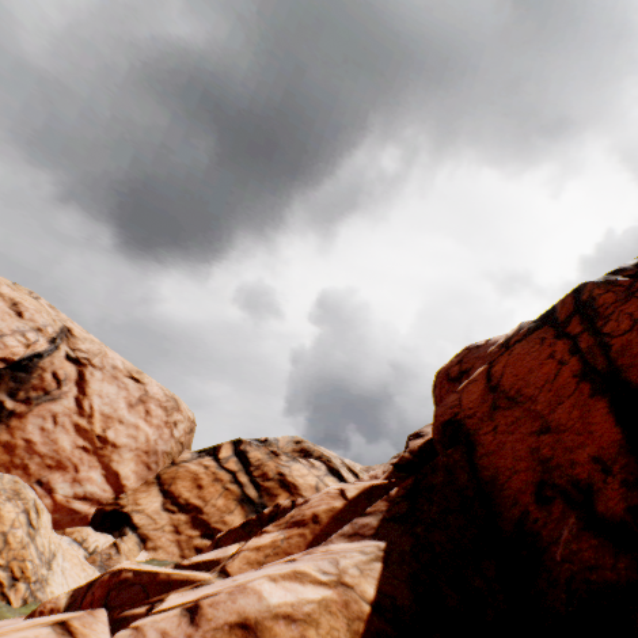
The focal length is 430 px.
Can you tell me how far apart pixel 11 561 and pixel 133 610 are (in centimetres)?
964

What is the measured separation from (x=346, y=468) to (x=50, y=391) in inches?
1100

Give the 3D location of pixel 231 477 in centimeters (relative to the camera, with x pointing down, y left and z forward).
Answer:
(1329, 743, 3466)

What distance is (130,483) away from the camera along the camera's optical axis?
1265 inches

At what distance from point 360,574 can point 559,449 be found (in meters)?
6.11

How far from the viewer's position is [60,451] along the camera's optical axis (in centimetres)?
2941

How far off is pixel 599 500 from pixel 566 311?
6.11m

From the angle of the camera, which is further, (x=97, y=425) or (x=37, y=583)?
(x=97, y=425)

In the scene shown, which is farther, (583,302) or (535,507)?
(583,302)

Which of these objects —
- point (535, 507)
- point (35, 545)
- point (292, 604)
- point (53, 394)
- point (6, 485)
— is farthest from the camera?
point (53, 394)

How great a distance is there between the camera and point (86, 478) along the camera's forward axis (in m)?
29.9

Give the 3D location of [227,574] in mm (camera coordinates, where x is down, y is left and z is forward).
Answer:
(7328, 2649, 11656)

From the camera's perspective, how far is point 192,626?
20.0 ft

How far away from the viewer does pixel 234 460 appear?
37.0m

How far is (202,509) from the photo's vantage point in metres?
31.2

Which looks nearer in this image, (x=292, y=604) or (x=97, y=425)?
(x=292, y=604)

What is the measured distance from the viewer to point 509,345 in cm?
1517

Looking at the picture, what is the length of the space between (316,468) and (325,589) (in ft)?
106

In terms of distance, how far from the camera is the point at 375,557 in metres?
8.77

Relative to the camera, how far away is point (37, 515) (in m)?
19.5

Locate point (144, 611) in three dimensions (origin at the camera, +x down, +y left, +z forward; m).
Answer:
(7.64, 4.56, 10.36)

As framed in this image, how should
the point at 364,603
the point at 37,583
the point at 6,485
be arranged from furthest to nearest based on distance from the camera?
the point at 6,485 > the point at 37,583 > the point at 364,603

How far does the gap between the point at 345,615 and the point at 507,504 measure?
595 centimetres
